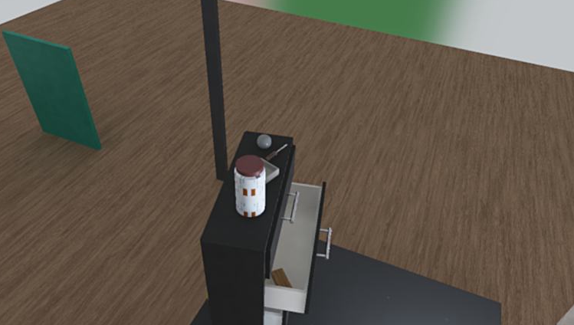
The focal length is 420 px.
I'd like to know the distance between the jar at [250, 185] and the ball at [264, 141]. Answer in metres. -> 0.28 m.
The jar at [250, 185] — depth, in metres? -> 0.97 m.
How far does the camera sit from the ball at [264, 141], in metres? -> 1.22 m.
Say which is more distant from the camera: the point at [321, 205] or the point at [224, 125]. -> The point at [224, 125].
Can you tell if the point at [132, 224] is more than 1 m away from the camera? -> Yes.
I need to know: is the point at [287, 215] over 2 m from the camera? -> No.
